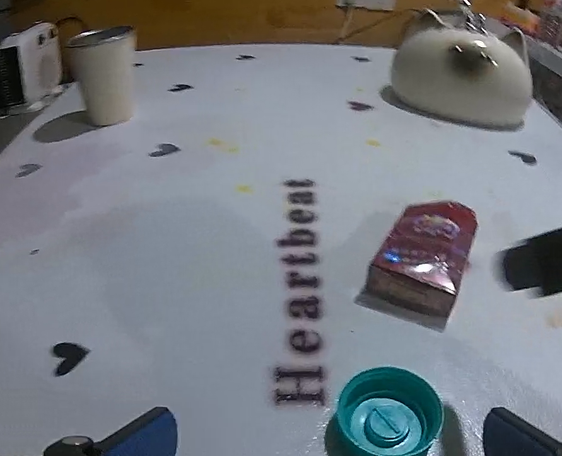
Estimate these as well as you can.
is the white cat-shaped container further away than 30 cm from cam yes
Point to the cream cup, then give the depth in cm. (105, 74), 47.9 cm
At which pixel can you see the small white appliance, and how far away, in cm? (29, 67), 114.6 cm
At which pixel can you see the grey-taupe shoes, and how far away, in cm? I don't see any grey-taupe shoes in this image.
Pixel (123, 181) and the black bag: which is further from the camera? I can't answer that: there isn't a black bag in the photo.
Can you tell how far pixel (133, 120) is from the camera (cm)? 52.8 cm
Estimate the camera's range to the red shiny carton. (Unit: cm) 27.5 cm
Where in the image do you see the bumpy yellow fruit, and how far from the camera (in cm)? I can't answer that: there isn't a bumpy yellow fruit in the photo.
